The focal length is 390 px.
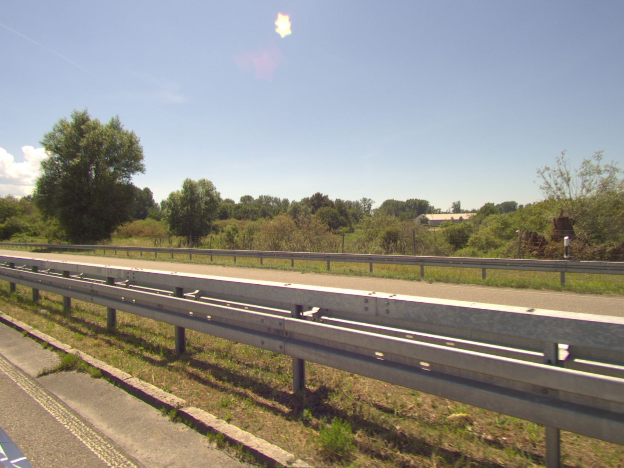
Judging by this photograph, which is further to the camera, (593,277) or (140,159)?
(140,159)

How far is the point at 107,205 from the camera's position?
137 ft

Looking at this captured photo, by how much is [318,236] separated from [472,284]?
17052mm

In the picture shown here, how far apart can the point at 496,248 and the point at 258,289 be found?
21.6 m

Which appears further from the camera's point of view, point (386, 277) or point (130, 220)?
point (130, 220)

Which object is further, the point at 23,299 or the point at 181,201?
the point at 181,201

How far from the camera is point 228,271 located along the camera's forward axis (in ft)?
57.5

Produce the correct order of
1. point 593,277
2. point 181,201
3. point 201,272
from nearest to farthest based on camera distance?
point 593,277 < point 201,272 < point 181,201

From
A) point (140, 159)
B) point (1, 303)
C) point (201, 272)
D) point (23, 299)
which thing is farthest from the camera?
point (140, 159)

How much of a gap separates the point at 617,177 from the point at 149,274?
22.4 meters

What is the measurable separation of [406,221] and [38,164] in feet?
135

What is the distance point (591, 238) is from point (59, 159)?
4854cm

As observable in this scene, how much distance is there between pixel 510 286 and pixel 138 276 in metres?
13.3

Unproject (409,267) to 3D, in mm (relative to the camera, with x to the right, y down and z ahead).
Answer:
(3776, 1285, 15356)

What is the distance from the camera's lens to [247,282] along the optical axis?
1272 centimetres

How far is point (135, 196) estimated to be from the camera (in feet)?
150

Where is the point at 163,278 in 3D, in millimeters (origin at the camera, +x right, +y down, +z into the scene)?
(-5623, 1653, 14527)

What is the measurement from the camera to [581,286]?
33.7ft

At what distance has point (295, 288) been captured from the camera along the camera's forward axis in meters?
11.3

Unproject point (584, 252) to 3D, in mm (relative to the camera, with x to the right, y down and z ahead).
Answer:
(12794, 873, 18855)

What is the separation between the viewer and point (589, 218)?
20.0 meters

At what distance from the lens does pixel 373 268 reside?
16.5 m

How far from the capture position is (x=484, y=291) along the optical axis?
415 inches
